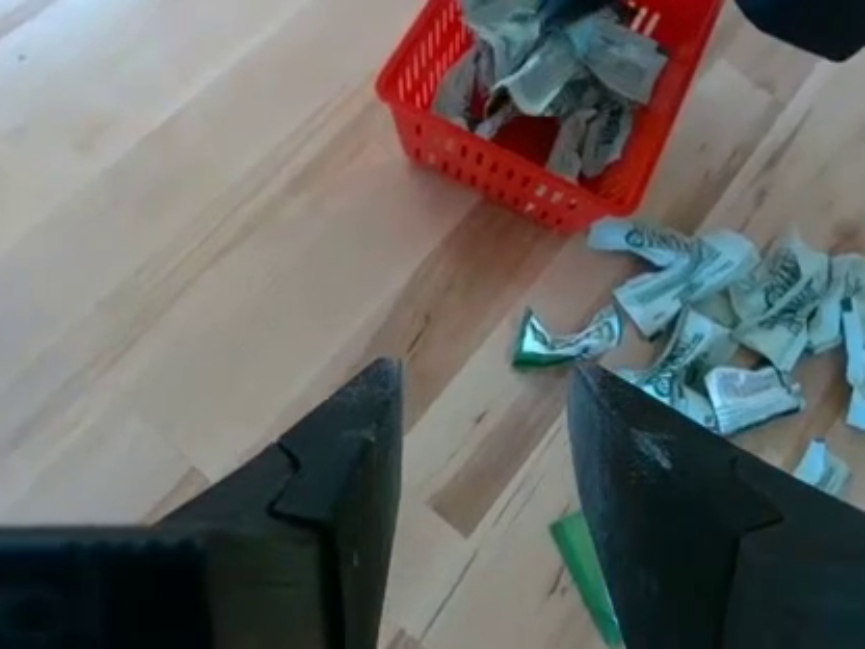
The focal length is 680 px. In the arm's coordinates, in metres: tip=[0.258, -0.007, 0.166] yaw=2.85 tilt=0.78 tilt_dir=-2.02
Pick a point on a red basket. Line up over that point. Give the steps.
Red basket: pixel (495, 167)
Spot straight below the gripper: (393, 506)
Gap right in the image ≈ 0.034 m
Gap up in the image ≈ 0.132 m
Image right, in the arm's axes = (cos(yaw), sin(yaw)) = (cos(2.85), sin(2.85)) = (-0.958, 0.287)
Image up, in the arm's axes = (-sin(yaw), cos(yaw)) = (-0.287, -0.958)
Move = gap right · image right + gap up · image up = 0.034 · (-0.958, 0.287) + 0.132 · (-0.287, -0.958) = (-0.070, -0.117) m
Target = tip + move = (0.258, -0.007) + (-0.070, -0.117) = (0.188, -0.124) m
Length of the move = √((-0.070)² + (-0.117)²) = 0.136 m
Already lined up (within 0.02 m)? 0.136 ≥ 0.02, so no
